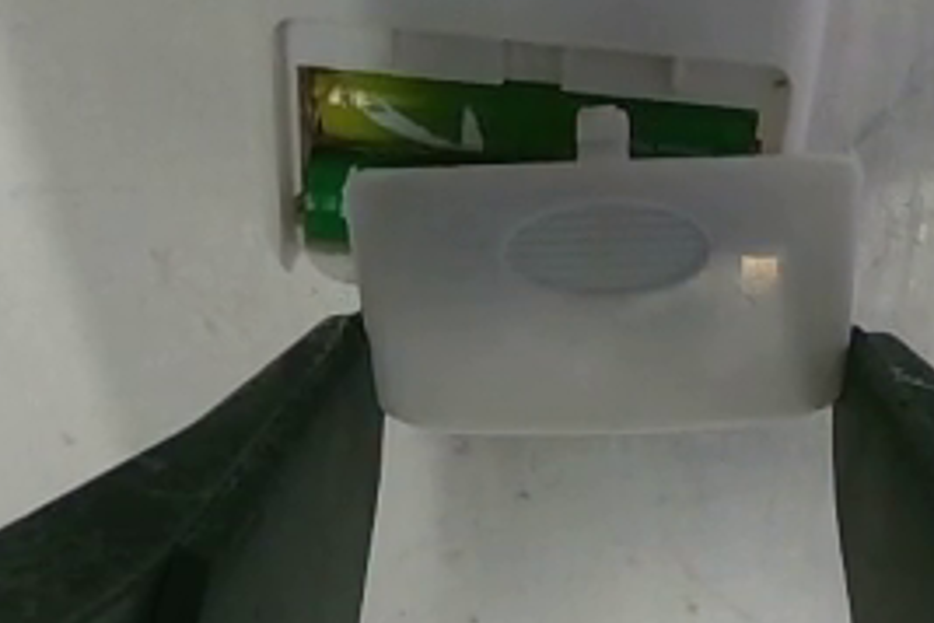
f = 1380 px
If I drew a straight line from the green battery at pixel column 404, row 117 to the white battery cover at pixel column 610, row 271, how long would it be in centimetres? roughly 2.5 centimeters
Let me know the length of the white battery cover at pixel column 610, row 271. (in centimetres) Somewhere around 4.7 centimeters.
